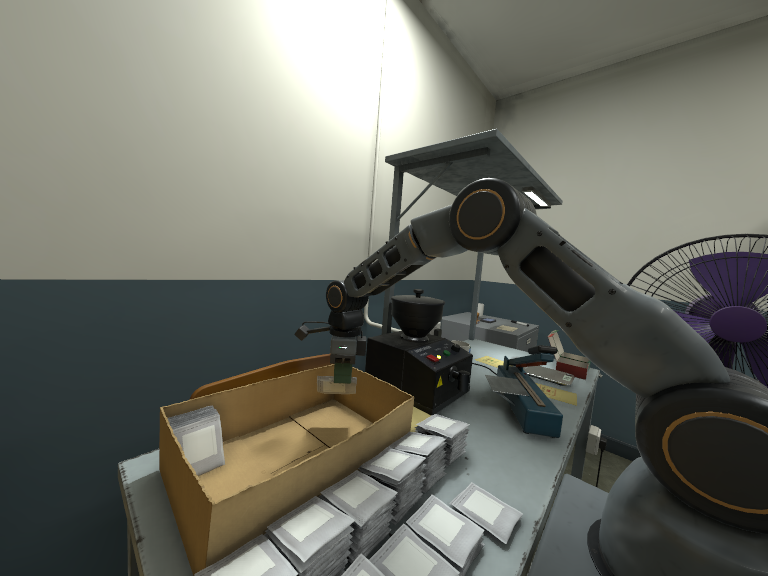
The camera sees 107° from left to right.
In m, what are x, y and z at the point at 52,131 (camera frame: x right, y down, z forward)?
(-0.761, -0.359, 0.649)

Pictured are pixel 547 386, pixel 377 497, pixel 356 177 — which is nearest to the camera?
pixel 377 497

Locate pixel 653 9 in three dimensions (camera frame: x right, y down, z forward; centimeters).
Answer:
(139.2, -143.8, 145.9)

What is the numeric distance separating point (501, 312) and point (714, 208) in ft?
4.37

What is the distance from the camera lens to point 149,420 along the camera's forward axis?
0.85 meters

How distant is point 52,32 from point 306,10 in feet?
2.55

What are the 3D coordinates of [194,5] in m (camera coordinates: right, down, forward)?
(-0.544, -0.812, 0.812)

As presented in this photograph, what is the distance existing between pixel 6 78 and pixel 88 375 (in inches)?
27.04

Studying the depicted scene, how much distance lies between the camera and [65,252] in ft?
2.25

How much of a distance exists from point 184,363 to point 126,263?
1.117 ft

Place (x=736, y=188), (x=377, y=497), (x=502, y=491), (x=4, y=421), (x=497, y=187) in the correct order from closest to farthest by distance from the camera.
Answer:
1. (x=497, y=187)
2. (x=377, y=497)
3. (x=502, y=491)
4. (x=4, y=421)
5. (x=736, y=188)

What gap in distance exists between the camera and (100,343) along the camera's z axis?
75.1cm

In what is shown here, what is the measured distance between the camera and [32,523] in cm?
69.9

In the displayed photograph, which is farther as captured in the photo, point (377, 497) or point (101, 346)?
point (101, 346)

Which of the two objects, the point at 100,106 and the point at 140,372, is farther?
the point at 140,372

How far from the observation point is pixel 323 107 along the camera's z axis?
3.805 ft

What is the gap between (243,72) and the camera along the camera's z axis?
0.93m

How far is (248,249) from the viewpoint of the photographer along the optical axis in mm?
1005

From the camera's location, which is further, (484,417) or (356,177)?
(356,177)

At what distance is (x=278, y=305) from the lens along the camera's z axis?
111.7 cm

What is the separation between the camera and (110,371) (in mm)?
772

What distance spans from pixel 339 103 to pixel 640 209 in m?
1.91

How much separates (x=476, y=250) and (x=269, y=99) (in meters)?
1.02
